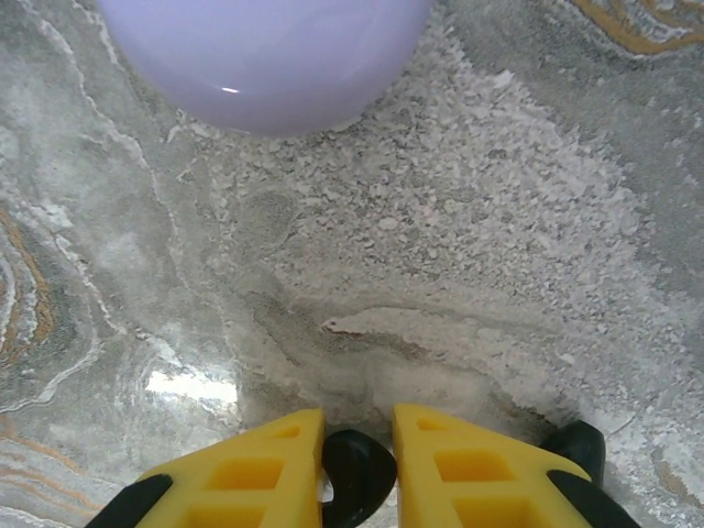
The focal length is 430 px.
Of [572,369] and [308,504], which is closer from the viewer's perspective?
[308,504]

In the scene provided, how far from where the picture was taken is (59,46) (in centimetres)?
7.4

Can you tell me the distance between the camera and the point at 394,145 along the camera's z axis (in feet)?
0.259

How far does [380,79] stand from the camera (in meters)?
0.061

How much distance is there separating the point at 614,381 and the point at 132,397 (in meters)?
0.104

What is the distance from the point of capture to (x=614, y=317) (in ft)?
0.290

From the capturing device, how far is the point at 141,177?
0.262 feet

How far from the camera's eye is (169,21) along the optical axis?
0.057 meters

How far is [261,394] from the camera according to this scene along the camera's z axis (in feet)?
0.301

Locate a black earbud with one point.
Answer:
[358, 476]

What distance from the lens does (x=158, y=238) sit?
8.3 centimetres

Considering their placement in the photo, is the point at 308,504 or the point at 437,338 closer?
the point at 308,504

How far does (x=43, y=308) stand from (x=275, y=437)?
5.4cm

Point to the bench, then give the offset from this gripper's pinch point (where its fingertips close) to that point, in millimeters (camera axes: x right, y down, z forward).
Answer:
(462, 276), offset (21, -33, -8)

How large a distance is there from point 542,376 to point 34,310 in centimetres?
10.6

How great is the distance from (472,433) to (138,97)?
0.084 meters

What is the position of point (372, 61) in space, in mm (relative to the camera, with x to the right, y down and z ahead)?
(3, -28, 60)

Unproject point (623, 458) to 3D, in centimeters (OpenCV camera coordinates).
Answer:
(6.1, 4.5, 9.7)

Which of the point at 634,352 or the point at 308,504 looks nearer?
the point at 308,504
